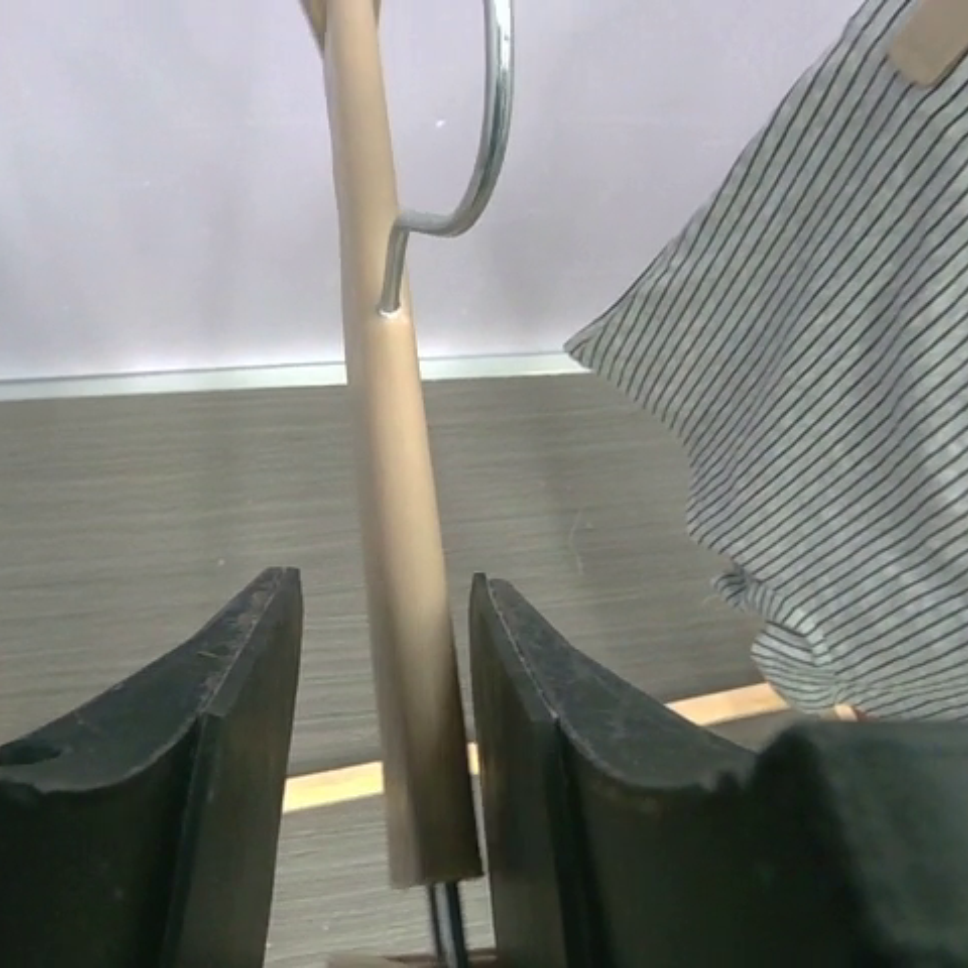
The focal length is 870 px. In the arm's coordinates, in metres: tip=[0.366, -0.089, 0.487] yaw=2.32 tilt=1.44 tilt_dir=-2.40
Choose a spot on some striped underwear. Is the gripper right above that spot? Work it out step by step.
Striped underwear: pixel (924, 337)
Going straight down, the gripper lands at: (378, 593)
Offset right in the image ≈ 0.203 m
Offset up in the image ≈ 0.150 m
Image right, in the arm's axes = (cos(yaw), sin(yaw)) = (cos(2.32), sin(2.32)) = (-0.681, 0.732)
Image up, in the arm's axes = (-sin(yaw), cos(yaw)) = (-0.732, -0.681)
Move = offset right × image right + offset up × image up = 0.203 × (-0.681, 0.732) + 0.150 × (-0.732, -0.681) = (-0.248, 0.046) m
New position = tip + move = (0.366, -0.089) + (-0.248, 0.046) = (0.118, -0.043) m
Length of the move = √((-0.248)² + 0.046²) = 0.252 m
Lined up (within 0.02 m)? 0.252 ≥ 0.02, so no
